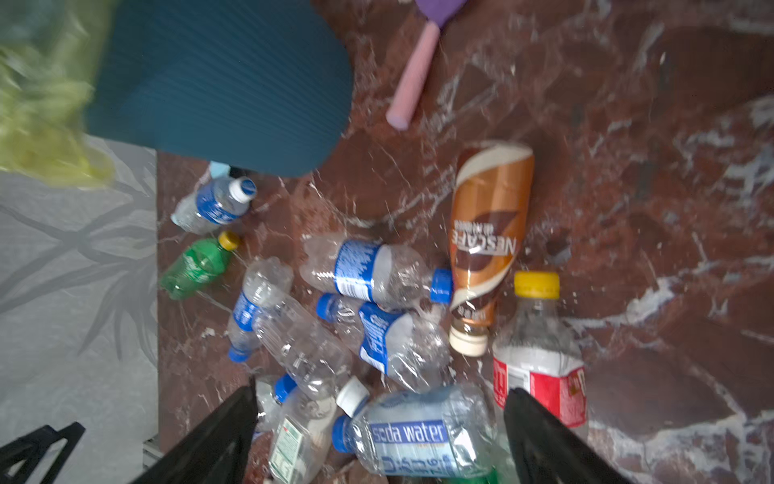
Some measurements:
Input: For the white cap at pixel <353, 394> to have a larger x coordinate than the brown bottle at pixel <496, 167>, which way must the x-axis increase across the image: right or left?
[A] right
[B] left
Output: [B] left
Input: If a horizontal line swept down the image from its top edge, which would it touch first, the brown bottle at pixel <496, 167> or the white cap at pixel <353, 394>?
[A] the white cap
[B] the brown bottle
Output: [B] the brown bottle
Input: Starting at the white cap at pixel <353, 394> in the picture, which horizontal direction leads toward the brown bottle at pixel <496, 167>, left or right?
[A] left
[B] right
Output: [B] right
